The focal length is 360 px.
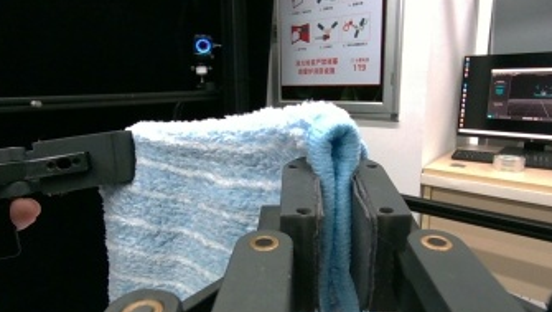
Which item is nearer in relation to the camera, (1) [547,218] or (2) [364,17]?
(1) [547,218]

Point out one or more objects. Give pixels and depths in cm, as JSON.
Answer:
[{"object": "towel", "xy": [200, 205], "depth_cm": 16.6}]

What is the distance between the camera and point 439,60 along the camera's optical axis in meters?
1.34

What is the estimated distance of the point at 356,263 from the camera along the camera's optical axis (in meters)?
0.09

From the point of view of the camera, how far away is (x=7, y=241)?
0.18 m

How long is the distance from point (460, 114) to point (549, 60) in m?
0.40

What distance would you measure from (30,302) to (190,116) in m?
0.87

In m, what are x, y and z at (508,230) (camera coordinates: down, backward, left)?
(0.194, -0.891, -0.609)

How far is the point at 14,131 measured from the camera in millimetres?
1099

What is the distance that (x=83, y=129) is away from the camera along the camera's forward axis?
1.24 m

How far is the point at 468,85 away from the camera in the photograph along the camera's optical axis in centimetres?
157.3

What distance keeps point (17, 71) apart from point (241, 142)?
121.1cm

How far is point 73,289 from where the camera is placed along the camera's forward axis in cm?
139.4

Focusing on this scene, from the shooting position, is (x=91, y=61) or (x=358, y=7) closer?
(x=91, y=61)

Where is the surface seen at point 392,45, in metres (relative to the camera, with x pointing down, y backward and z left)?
(-0.417, -1.332, -0.443)

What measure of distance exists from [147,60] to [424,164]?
111.8 cm

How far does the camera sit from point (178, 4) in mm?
1418

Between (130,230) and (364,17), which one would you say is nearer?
(130,230)
